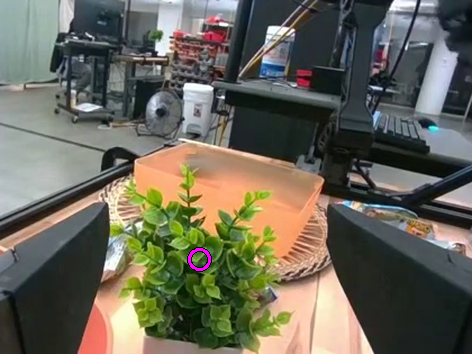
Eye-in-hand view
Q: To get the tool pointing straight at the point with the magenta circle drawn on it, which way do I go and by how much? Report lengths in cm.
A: left: 0.2 cm, down: 7.6 cm
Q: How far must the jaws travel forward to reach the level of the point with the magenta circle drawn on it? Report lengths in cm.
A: roughly 8.5 cm
